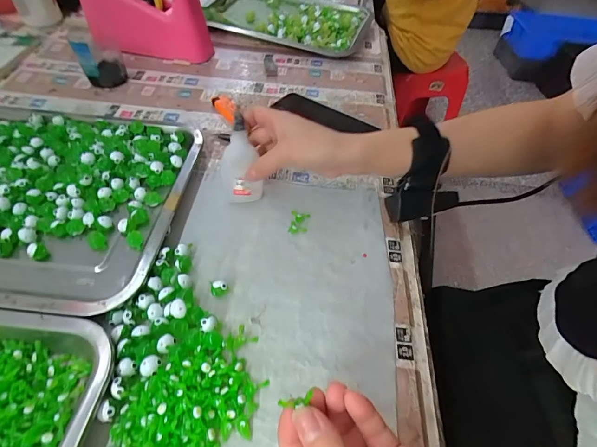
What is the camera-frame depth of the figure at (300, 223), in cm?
36.3
